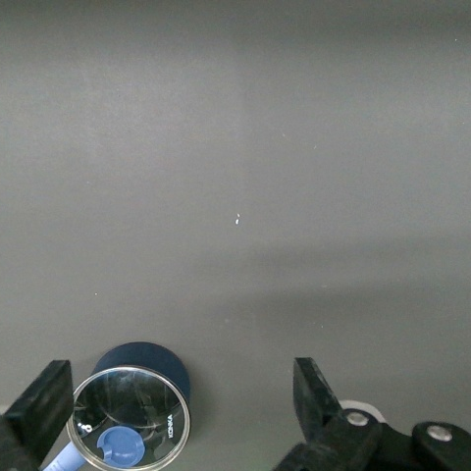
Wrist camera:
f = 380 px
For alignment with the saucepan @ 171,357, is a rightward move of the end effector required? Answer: No.
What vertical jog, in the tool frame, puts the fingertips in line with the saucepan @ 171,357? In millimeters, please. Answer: Move 157 millimeters down.
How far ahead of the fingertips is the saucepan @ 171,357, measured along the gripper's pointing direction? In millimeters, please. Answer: About 410 millimeters along the axis.
